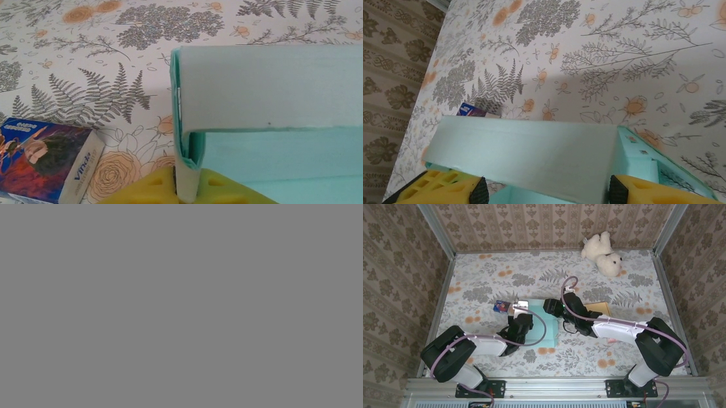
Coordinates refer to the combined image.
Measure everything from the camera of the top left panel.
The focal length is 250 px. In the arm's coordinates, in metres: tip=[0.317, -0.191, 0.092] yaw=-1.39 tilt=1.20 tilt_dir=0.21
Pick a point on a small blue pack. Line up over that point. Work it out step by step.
Small blue pack: at (35, 162)
Where the gripper would land: (185, 183)
Error right in the image ≈ -0.101 m
Error up in the image ≈ 0.040 m
Image right, in the arm's axes = (cos(yaw), sin(yaw)) = (cos(-1.39), sin(-1.39)) = (0.180, -0.984)
Image up, in the arm's axes = (-sin(yaw), cos(yaw)) = (0.984, 0.180)
Move = error right × image right + error up × image up = -0.101 × (0.180, -0.984) + 0.040 × (0.984, 0.180) = (0.021, 0.107) m
New position = tip + move = (0.317, -0.191) + (0.021, 0.107) = (0.338, -0.084) m
Distance to move = √(0.021² + 0.107²) = 0.109 m
Lined up before the move (within 0.02 m)? 0.109 ≥ 0.02, so no
